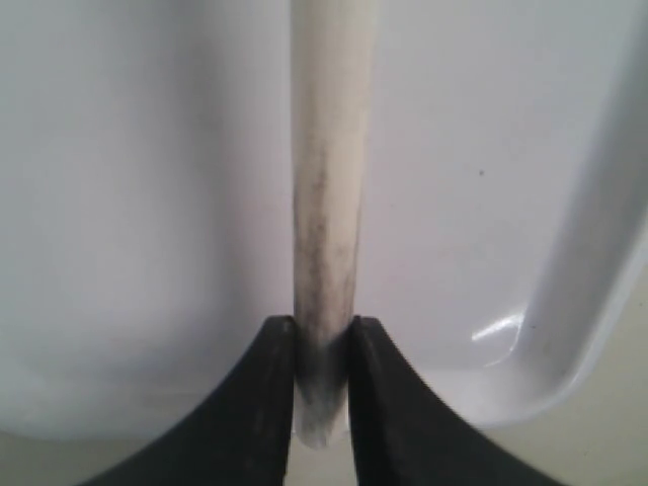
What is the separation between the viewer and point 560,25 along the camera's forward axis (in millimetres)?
109

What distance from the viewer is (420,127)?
4.75 inches

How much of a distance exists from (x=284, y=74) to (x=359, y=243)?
0.05 metres

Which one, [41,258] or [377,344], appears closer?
[377,344]

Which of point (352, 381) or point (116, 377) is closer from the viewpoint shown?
point (352, 381)

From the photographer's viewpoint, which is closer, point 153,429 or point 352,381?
point 352,381

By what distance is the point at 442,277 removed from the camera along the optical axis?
14.7 cm

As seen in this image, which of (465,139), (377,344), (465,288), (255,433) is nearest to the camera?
(255,433)

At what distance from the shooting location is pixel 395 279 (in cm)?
14.6

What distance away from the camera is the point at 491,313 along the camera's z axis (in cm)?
15.6

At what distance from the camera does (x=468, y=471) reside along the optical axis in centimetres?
6.2

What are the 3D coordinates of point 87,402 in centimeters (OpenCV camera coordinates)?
(-7.8, 6.0, 16.7)

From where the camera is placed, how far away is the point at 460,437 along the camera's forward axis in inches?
2.78

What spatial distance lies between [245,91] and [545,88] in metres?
0.07

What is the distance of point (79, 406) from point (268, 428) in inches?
4.85

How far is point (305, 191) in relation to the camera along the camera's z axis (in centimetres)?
9.2

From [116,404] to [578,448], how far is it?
6.84 inches

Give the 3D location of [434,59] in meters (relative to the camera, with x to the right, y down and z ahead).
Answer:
(0.025, -0.036, 0.112)

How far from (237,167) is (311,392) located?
0.06 m

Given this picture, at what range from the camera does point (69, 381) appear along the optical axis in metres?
0.17

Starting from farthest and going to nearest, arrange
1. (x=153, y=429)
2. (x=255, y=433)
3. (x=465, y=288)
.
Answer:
1. (x=153, y=429)
2. (x=465, y=288)
3. (x=255, y=433)

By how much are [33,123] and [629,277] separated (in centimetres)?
16.4

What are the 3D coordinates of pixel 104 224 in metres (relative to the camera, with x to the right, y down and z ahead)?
(-0.058, 0.001, 0.133)
